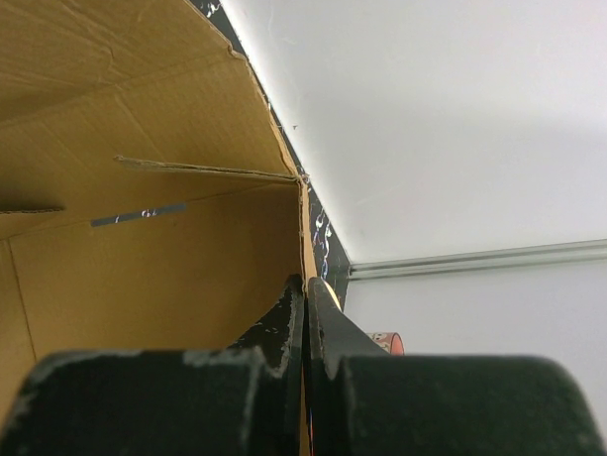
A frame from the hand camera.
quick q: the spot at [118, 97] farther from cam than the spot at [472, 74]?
No
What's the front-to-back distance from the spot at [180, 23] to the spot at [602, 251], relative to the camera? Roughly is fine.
Approximately 55 cm
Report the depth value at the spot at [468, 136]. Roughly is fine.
Approximately 57 cm
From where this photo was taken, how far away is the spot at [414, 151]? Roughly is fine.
Approximately 61 cm
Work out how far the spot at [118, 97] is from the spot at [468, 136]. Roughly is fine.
Approximately 55 cm
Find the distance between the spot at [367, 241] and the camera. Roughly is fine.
Approximately 79 cm
